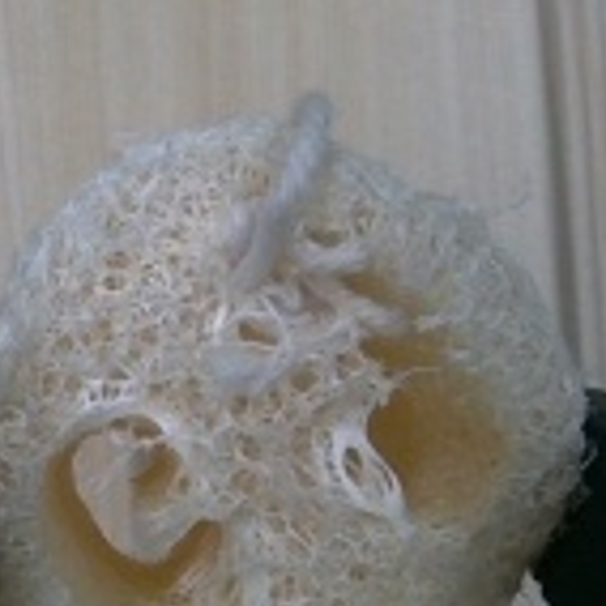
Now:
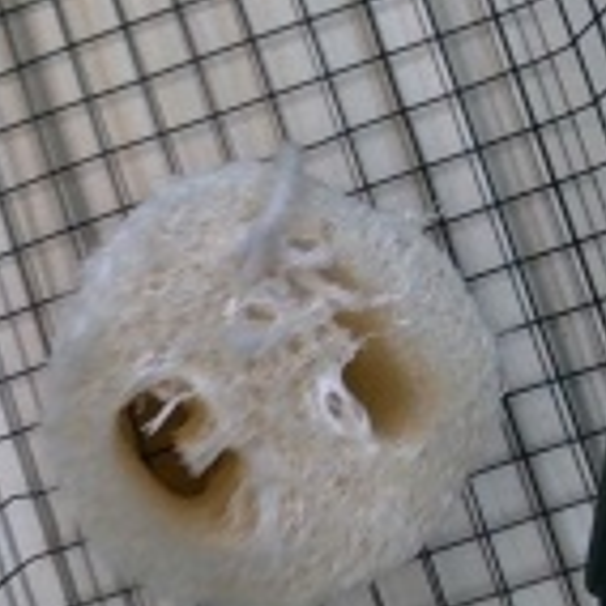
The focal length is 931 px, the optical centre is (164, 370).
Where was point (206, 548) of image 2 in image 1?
moved
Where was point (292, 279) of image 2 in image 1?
moved
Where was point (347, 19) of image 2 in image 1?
out of view
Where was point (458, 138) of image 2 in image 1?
out of view
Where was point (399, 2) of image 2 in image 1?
out of view
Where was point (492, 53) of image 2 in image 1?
out of view
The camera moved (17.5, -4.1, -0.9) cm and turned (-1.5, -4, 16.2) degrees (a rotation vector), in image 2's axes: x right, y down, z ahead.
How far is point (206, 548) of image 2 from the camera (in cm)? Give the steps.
Match in image 1: it moved, so can't triangulate
Depth ~ 12.6 cm
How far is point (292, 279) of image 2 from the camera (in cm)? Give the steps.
Match in image 1: it moved, so can't triangulate
Depth ~ 12.0 cm
